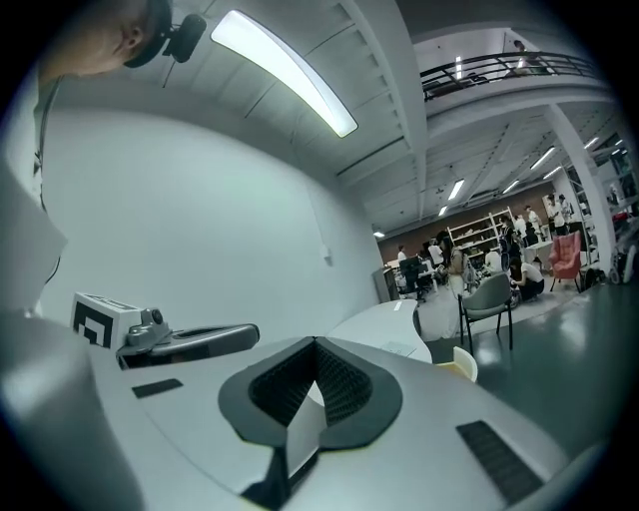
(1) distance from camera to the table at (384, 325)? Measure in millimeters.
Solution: Approximately 844 millimeters.
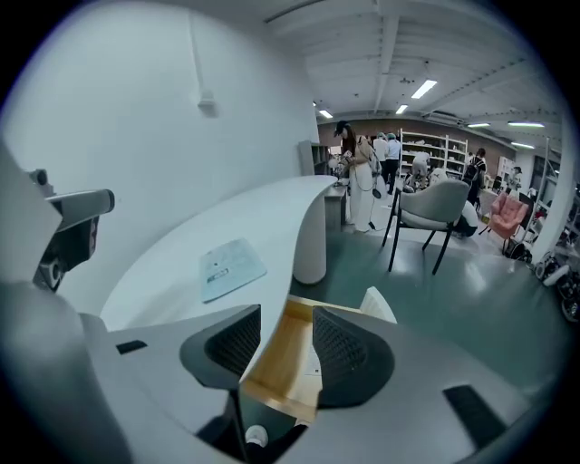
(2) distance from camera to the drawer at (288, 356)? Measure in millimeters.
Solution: Approximately 280 millimeters.
